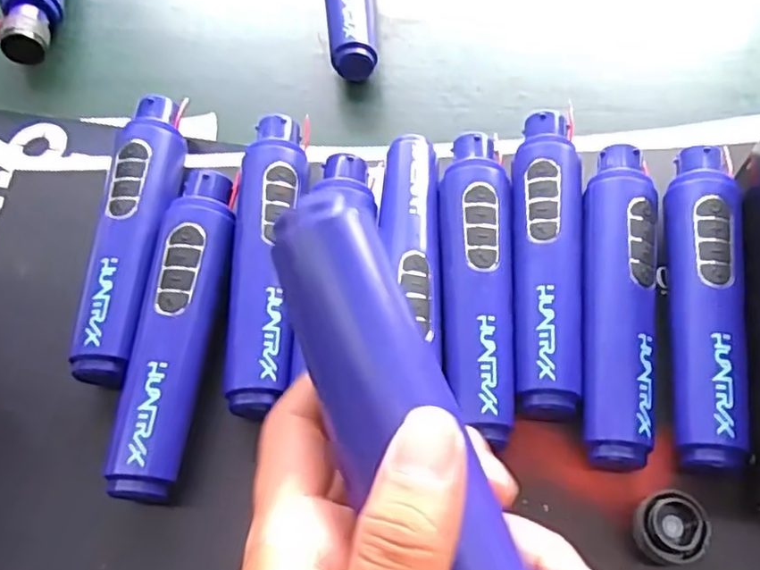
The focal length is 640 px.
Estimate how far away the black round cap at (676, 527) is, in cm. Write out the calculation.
Edges: (633, 527), (710, 527)
Real size ≈ 3.4 cm
Size in pixels = 710 − 633 = 77 px
Distance = focal length × real size ÷ size in pixels = 640 × 3.4 ÷ 77 = 28.3 cm
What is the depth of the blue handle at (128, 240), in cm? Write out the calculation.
Edges: (164, 95), (96, 383)
Real size ≈ 16.7 cm
Size in pixels = √((164 − 96)² + (383 − 95)²) = 296 px
Distance = focal length × real size ÷ size in pixels = 640 × 16.7 ÷ 296 = 36.1 cm
